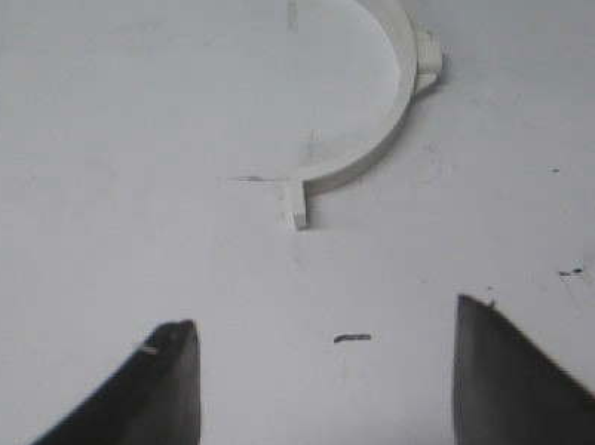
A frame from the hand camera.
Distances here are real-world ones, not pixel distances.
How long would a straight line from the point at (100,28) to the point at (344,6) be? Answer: About 12.1 cm apart.
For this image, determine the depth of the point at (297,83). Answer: I'd say 34.5 cm.
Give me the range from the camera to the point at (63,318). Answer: Approximately 31.5 cm.
